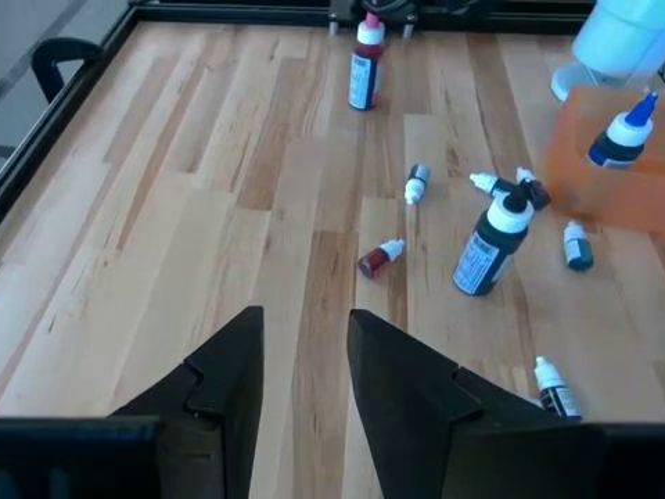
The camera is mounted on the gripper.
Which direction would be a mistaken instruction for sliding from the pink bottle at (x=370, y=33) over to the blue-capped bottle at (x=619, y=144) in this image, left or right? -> left
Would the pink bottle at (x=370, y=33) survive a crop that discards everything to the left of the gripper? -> yes
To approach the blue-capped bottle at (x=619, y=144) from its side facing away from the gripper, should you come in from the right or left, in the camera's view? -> right
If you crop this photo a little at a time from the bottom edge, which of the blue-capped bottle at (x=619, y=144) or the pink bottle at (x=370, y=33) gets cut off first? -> the blue-capped bottle
